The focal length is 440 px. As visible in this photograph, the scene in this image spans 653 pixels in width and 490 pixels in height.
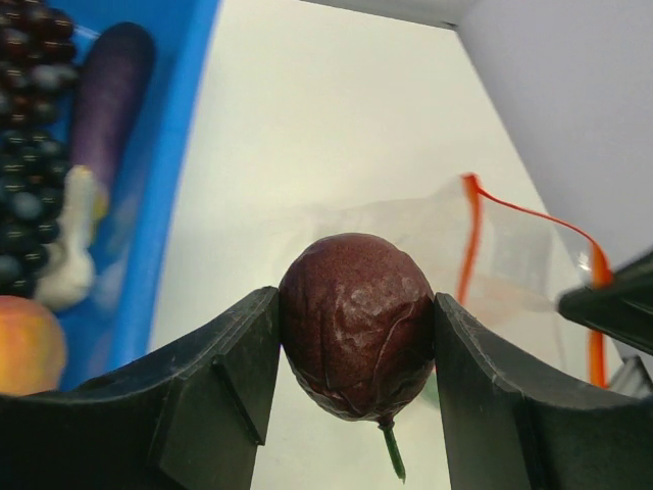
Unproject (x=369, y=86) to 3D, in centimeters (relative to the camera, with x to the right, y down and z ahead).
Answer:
(6.3, -22.4, 62.5)

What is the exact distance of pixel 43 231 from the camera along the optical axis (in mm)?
290

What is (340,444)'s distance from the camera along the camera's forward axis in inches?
15.67

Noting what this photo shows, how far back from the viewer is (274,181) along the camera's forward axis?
0.473 m

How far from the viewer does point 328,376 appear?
0.129 metres

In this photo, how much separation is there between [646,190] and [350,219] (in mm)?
510

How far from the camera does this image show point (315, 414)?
39.7 cm

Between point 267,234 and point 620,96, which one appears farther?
point 620,96

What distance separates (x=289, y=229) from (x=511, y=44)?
621 millimetres

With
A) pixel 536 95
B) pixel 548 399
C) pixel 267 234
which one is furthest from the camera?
pixel 536 95

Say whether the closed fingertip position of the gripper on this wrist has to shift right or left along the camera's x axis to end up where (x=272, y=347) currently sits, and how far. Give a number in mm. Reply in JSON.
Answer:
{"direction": "left", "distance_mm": 26}

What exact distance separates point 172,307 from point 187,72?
0.180 meters

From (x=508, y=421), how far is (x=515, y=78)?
0.874 metres

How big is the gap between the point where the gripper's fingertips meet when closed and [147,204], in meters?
0.161

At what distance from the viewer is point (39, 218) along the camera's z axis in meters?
0.289

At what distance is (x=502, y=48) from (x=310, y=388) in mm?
859

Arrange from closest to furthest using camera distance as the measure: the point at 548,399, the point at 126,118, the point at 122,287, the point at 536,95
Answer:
the point at 548,399, the point at 122,287, the point at 126,118, the point at 536,95

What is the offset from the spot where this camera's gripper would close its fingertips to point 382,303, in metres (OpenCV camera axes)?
(0.006, -0.001, -0.018)

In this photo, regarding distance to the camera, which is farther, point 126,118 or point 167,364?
point 126,118

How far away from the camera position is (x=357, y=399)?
0.129m

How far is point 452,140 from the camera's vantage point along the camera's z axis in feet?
2.262

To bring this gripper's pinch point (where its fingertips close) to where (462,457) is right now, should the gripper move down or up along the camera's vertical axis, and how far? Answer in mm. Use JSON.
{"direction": "down", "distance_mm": 28}

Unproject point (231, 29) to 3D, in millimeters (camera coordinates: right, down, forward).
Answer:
(-108, -249, 523)

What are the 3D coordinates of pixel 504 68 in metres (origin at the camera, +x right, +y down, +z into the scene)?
(0.338, -0.334, 0.811)

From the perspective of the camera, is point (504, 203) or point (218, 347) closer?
point (218, 347)

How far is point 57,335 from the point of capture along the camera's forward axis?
10.55 inches
